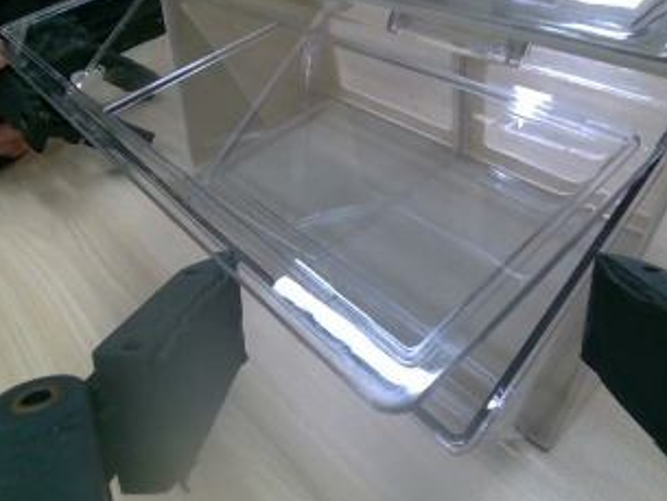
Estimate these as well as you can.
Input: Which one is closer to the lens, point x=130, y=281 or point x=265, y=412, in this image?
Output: Point x=265, y=412
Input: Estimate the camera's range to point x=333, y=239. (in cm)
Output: ~25.7 cm
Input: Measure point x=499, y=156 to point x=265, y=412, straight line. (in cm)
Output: ~19.0 cm
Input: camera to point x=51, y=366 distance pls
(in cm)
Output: ~24.2 cm
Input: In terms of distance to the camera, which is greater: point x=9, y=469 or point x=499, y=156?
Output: Point x=499, y=156
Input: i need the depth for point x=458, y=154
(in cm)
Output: ~28.9 cm
